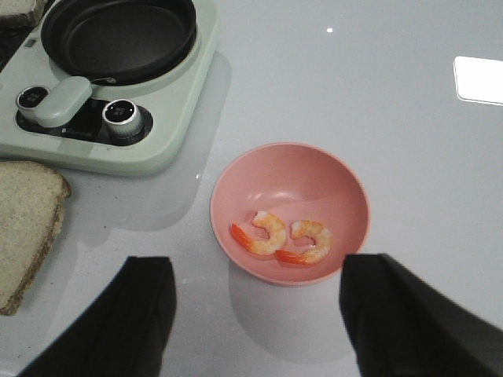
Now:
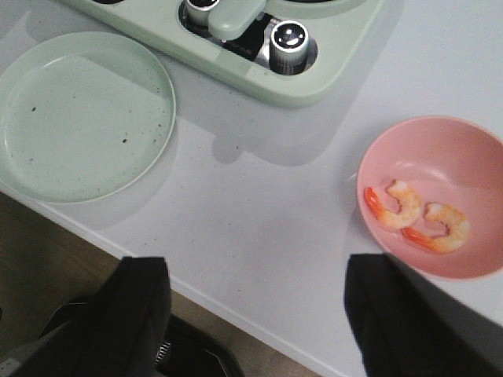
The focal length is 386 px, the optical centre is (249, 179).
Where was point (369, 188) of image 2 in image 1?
[233, 225]
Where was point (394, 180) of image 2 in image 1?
[256, 212]
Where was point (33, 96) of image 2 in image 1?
out of view
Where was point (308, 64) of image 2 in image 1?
[147, 131]
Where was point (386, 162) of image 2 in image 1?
[242, 197]
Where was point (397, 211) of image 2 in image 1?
[266, 239]
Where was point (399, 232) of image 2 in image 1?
[273, 258]
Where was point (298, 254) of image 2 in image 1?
[185, 311]
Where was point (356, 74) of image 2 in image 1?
[204, 133]
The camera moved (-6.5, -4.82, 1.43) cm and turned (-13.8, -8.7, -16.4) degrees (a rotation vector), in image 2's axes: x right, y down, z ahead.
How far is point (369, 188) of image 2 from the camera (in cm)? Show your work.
Same point in image 1: (233, 225)
Lens distortion: small
With the camera's turn undone = (233, 225) rotated by (13.8, 8.7, 16.4) degrees = (292, 135)
Shift in x = 292 - 369 = -77 px
Pixels from centre = 292 - 249 = 43 px
Depth = (focal length · move right - pixels from centre · move ahead) / shift = (386 · (-6.5) - 43 · 1.43) / (-77) = (-2509 - 61.49) / (-77) = -2570.49 / (-77) = 33.4 cm
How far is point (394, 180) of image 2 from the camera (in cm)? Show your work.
Same point in image 1: (256, 212)
Lens distortion: small
With the camera's turn undone = (256, 212) rotated by (13.8, 8.7, 16.4) degrees = (319, 129)
Shift in x = 319 - 394 = -75 px
Pixels from centre = 319 - 249 = 70 px
Depth = (focal length · move right - pixels from centre · move ahead) / shift = (386 · (-6.5) - 70 · 1.43) / (-75) = (-2509 - 100.1) / (-75) = -2609.1 / (-75) = 34.8 cm
